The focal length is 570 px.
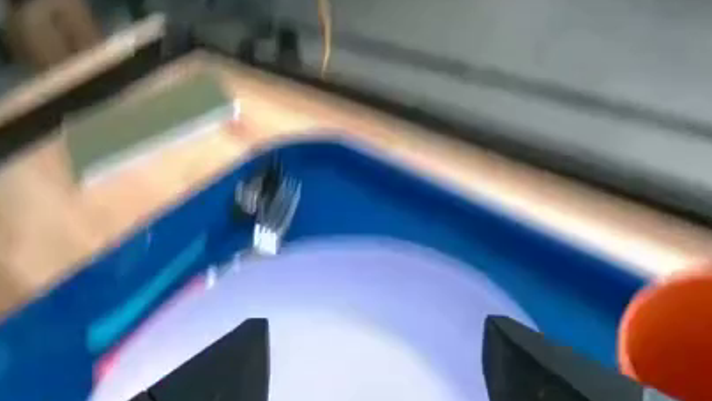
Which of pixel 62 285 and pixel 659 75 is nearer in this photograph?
pixel 62 285

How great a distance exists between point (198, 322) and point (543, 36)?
7.807ft

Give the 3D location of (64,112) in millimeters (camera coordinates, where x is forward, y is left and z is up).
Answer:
(679, 348, 105)

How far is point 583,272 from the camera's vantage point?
1.112 feet

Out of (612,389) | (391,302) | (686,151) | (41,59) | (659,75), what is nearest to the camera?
(612,389)

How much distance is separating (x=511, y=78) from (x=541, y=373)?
2.276m

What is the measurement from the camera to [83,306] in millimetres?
420

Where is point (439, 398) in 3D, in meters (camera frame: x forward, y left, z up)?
(0.302, -0.044, -0.105)

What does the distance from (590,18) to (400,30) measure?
80.6cm

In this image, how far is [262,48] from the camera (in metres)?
0.679

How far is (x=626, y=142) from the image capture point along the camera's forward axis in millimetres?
1840

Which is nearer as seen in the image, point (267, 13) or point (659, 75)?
point (659, 75)

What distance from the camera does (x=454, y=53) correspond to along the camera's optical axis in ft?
8.084

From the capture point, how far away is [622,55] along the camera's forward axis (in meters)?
2.223

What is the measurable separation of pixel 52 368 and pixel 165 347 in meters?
0.108

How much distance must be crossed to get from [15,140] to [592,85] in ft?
6.353

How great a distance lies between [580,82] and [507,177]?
1.871m

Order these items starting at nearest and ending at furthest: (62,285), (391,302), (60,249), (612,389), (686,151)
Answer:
1. (612,389)
2. (391,302)
3. (62,285)
4. (60,249)
5. (686,151)

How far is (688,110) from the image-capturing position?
1.902m

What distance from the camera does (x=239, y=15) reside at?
3.238 meters

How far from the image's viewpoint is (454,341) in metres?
0.319

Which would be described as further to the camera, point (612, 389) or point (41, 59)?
point (41, 59)

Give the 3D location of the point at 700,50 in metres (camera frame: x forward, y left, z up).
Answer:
(2.158, -1.233, 0.535)
